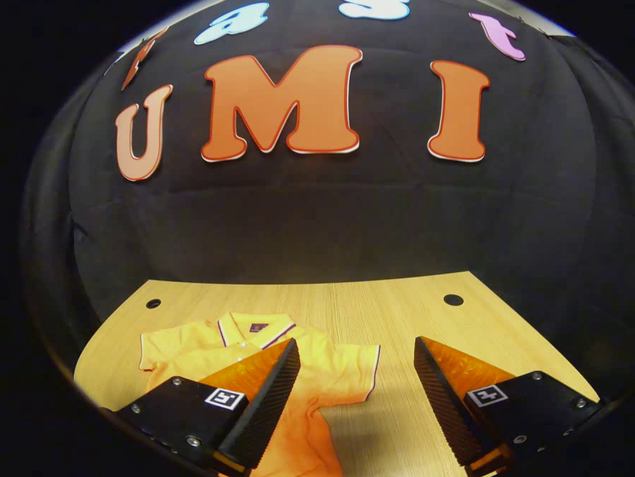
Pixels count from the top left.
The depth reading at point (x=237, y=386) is eight centimetres.
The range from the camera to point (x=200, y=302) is fifty-four centimetres.
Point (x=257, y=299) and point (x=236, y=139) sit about forty-four centimetres from each other.
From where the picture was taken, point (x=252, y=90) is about thirty-nine centimetres away.
